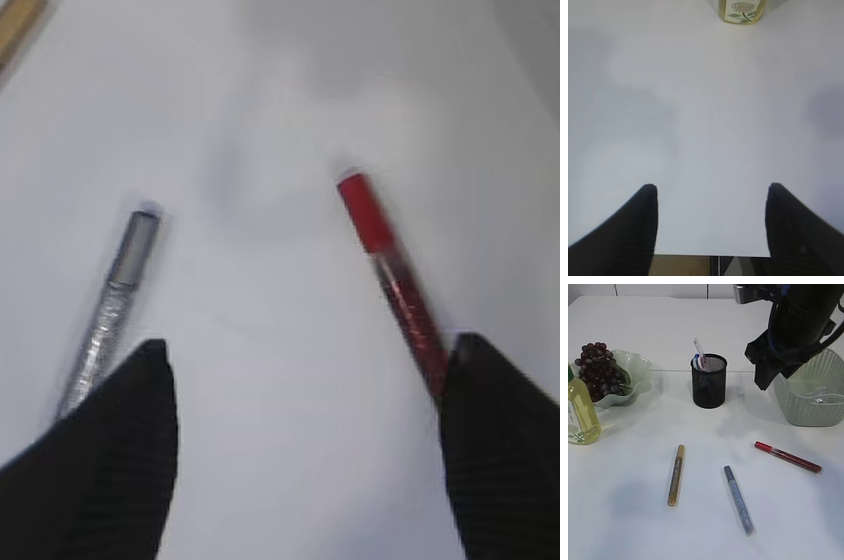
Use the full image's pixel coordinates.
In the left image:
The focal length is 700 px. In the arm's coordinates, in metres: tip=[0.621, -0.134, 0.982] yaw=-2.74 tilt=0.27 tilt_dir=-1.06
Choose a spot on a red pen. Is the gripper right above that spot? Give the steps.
Red pen: pixel (395, 286)
Where the gripper would land: (309, 199)
Offset right in the picture ≈ 0.035 m
Offset up in the picture ≈ -0.035 m
Picture right, in the arm's axes = (cos(yaw), sin(yaw)) = (cos(-2.74), sin(-2.74)) = (-0.920, -0.391)
Picture up, in the arm's axes = (-sin(yaw), cos(yaw)) = (0.391, -0.920)
Move = offset right * picture right + offset up * picture up = 0.035 * (-0.920, -0.391) + (-0.035) * (0.391, -0.920) = (-0.046, 0.019) m
Target = tip + move = (0.621, -0.134) + (-0.046, 0.019) = (0.575, -0.115) m
Length of the move = sqrt((-0.046)^2 + 0.019^2) = 0.050 m
Lined up (within 0.02 m)? 0.050 >= 0.02, so no
